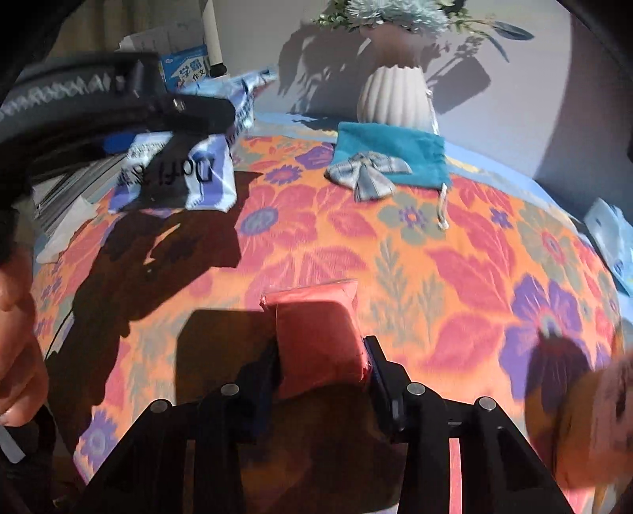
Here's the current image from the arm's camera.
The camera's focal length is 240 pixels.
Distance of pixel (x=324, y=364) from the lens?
100 millimeters
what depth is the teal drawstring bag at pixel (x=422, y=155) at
228 millimeters
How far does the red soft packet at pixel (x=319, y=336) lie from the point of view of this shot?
105 millimeters
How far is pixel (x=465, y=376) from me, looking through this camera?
112 millimeters
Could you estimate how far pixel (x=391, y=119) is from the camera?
221 millimeters
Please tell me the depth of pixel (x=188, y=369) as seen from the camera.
123 millimeters
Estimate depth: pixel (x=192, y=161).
91 millimeters
